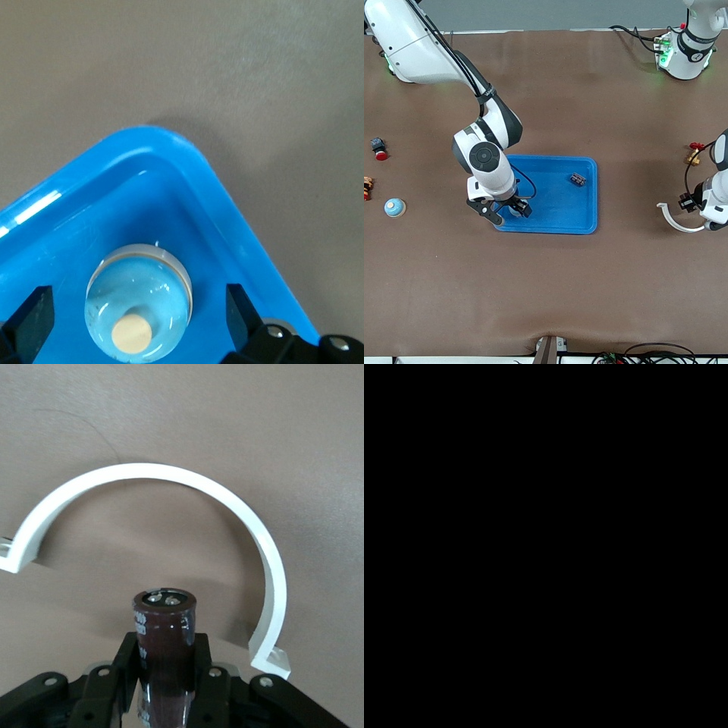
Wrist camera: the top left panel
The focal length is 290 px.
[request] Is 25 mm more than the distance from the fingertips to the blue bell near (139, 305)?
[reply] yes
